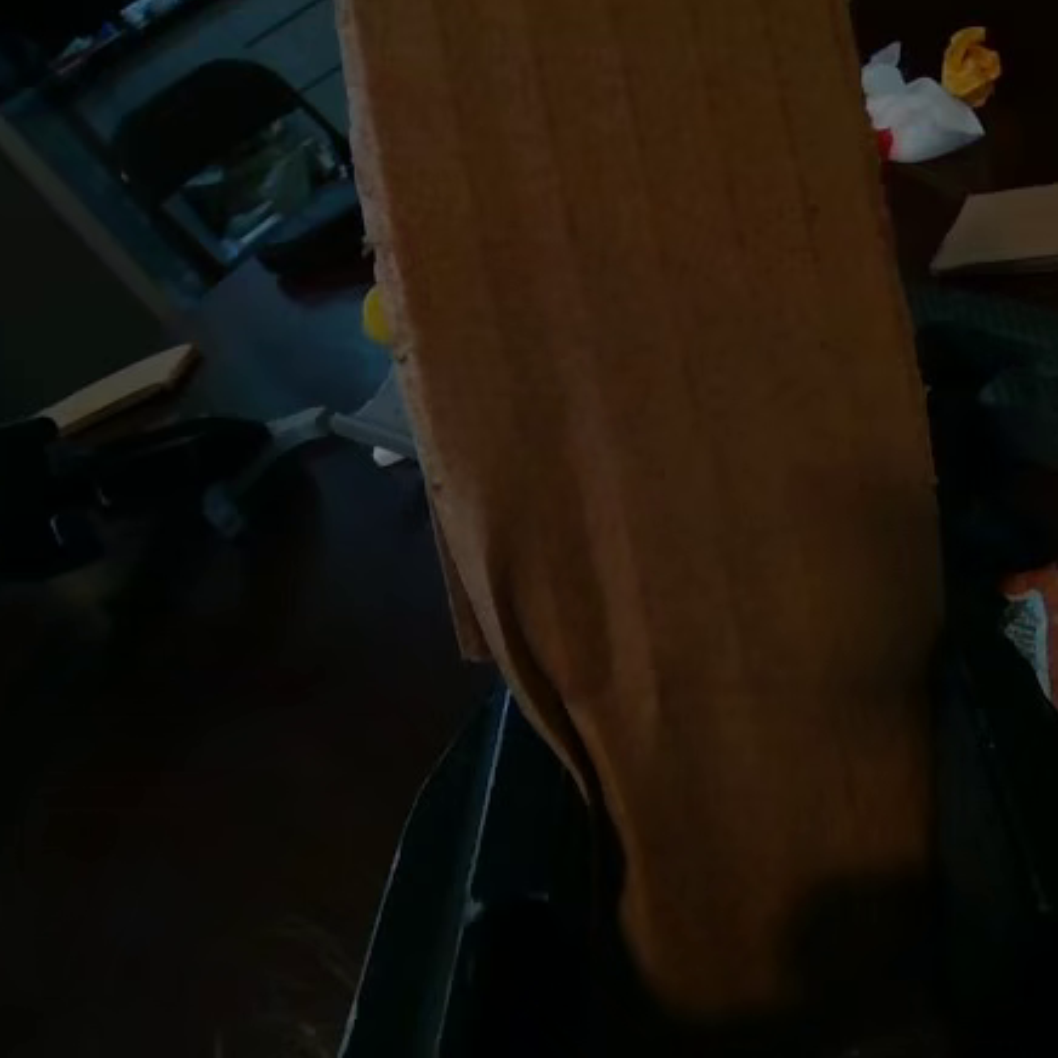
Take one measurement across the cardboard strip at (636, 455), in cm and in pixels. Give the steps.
Actual span: about 3.8 cm
Edges: (430, 495), (923, 400)
Span in the image = sqrt((923 - 430)^2 + (495 - 400)^2) = 502 px
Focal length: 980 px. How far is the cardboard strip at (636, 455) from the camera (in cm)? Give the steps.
Depth = focal length * actual span / span in the image = 980 * 3.8 / 502 = 7.4 cm
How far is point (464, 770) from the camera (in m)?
0.07
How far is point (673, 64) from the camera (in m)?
0.07
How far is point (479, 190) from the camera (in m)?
0.07
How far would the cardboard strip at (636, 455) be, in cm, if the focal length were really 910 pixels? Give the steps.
Depth = focal length * actual span / span in the image = 910 * 3.8 / 502 = 6.9 cm
